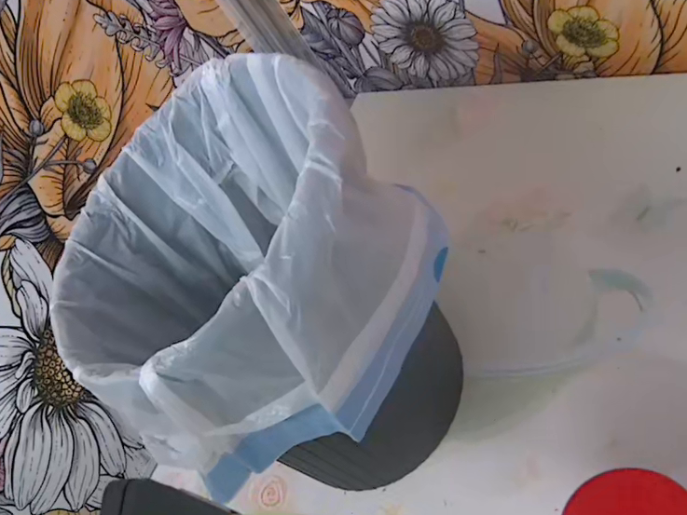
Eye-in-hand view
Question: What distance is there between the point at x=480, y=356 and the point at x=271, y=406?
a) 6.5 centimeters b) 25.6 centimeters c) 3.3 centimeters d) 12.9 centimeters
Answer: b) 25.6 centimeters

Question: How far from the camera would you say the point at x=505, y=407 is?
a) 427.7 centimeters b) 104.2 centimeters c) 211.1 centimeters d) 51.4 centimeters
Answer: d) 51.4 centimeters

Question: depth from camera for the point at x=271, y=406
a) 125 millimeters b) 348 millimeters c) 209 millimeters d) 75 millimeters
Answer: b) 348 millimeters

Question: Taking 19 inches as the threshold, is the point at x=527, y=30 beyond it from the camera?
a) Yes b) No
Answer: a) Yes

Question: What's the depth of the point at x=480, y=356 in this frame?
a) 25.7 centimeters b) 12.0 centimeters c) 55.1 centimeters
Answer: c) 55.1 centimeters

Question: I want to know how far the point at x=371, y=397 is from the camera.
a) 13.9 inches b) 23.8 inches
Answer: a) 13.9 inches

